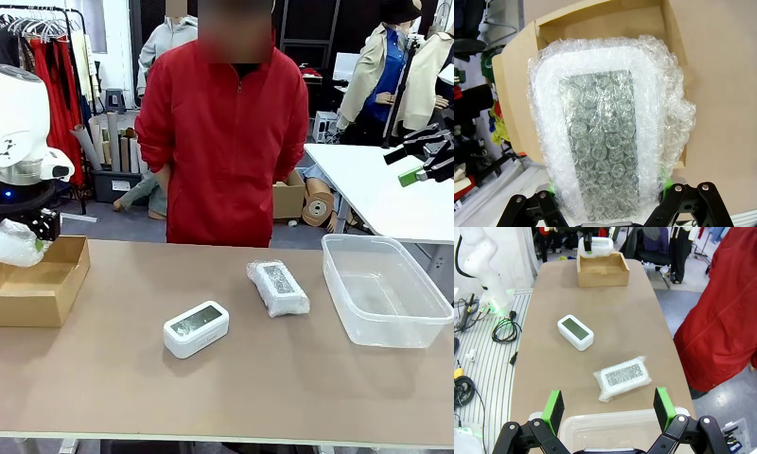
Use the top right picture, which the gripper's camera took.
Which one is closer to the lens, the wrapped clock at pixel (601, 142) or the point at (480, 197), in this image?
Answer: Pretty sure it's the wrapped clock at pixel (601, 142).
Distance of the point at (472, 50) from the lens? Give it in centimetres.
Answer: 113.5 cm from the camera.
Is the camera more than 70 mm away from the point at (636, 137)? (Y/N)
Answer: Y
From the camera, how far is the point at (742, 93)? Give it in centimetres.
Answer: 23.4 cm, roughly.
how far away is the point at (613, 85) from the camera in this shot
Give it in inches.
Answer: 3.5 in or so.
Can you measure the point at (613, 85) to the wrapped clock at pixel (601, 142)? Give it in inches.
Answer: roughly 1.3 in
